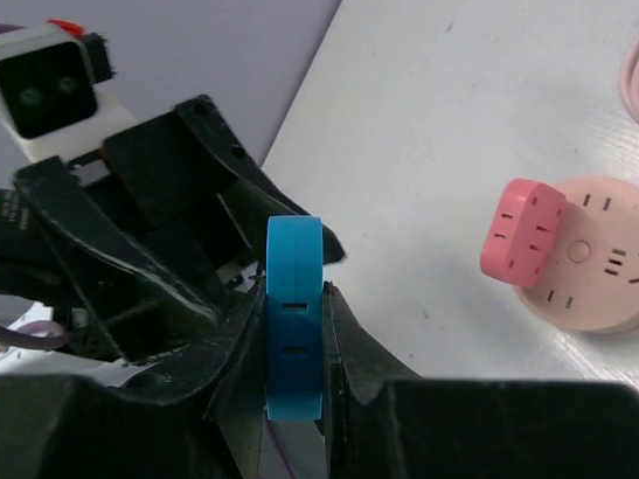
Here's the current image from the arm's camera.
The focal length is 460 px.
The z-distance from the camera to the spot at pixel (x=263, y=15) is 60 cm.
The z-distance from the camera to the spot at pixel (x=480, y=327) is 37 cm.
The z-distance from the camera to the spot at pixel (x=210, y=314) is 16 cm.
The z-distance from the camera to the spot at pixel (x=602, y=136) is 32 cm.
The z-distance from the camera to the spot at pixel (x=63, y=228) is 19 cm.
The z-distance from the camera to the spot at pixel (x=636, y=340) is 29 cm.
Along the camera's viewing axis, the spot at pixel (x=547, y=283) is 31 cm out.
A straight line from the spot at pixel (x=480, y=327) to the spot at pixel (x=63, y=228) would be 31 cm long.
